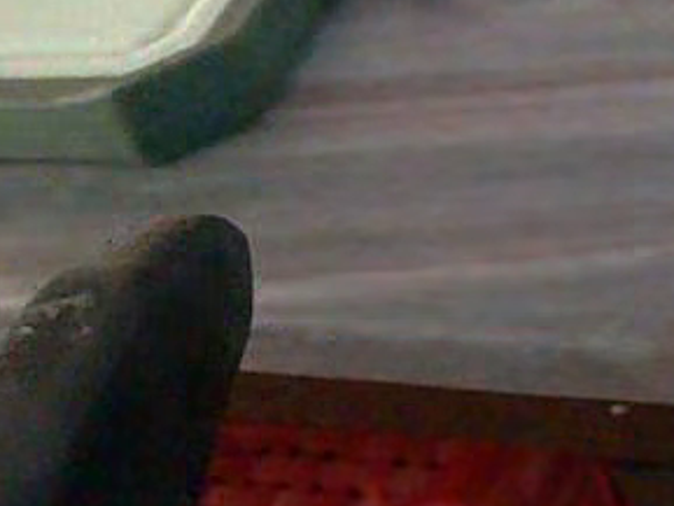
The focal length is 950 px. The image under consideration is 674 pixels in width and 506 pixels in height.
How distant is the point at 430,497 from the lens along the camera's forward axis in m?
0.410

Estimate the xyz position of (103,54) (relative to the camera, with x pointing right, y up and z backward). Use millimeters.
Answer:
(-52, 45, -224)

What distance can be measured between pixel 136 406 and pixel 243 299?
0.103 ft

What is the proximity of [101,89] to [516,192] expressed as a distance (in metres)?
0.090

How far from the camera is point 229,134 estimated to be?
21.8 centimetres

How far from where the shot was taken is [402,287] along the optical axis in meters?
0.172

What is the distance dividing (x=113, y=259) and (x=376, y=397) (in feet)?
0.327

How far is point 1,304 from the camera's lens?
0.199 metres

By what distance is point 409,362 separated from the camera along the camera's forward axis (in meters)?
0.171

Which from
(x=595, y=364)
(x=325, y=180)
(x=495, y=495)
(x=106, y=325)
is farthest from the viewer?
(x=495, y=495)

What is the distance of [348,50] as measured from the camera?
229 mm

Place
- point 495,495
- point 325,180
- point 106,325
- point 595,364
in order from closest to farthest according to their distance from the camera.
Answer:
point 106,325
point 595,364
point 325,180
point 495,495

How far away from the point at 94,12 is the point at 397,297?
0.121 metres

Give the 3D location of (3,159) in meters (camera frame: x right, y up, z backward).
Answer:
(-0.076, 0.022, -0.233)

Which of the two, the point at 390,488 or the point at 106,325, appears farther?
the point at 390,488

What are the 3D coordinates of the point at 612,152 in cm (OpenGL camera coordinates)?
(5.4, 2.0, -18.3)

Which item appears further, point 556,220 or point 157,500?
point 556,220

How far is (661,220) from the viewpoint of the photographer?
0.548 feet

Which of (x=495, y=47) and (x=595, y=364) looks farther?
(x=495, y=47)

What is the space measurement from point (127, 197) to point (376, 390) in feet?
0.238

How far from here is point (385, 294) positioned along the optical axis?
17.2cm

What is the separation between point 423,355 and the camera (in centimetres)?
16.9

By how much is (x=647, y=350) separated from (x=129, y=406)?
10.4 centimetres
